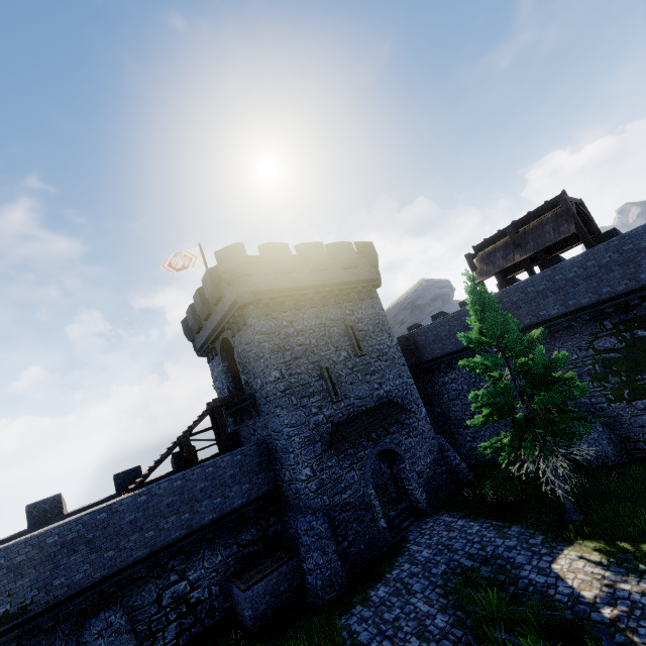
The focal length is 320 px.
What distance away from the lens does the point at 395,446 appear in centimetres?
1873

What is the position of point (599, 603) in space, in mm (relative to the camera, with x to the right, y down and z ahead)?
(7639, 7750, 8938)

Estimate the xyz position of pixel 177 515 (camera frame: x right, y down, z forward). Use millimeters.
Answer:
(-6710, 8846, 14859)

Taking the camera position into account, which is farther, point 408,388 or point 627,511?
point 408,388

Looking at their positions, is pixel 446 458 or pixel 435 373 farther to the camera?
pixel 435 373

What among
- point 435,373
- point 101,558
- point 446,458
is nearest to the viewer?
point 101,558

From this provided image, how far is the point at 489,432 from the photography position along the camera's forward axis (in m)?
22.6

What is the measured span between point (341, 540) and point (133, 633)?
9071 millimetres

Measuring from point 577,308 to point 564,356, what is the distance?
248 inches

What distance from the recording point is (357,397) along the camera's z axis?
18.7m

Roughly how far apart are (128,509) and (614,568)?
17.8 m

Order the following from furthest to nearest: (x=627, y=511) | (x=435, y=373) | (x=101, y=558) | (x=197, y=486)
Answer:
(x=435, y=373)
(x=197, y=486)
(x=101, y=558)
(x=627, y=511)

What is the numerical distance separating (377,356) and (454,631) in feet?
42.7

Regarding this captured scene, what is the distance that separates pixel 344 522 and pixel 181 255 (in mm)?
19550

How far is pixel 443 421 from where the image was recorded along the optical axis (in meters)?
25.2

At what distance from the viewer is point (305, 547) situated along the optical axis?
14.4 metres

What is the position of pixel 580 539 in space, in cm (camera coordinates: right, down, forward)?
(909, 764, 1139)

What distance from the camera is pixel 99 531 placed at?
13320 millimetres

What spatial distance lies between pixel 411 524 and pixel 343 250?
53.7 feet

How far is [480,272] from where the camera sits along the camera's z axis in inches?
842

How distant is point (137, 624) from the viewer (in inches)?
523

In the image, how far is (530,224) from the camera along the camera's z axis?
19.9 meters

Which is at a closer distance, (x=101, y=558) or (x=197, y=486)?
(x=101, y=558)
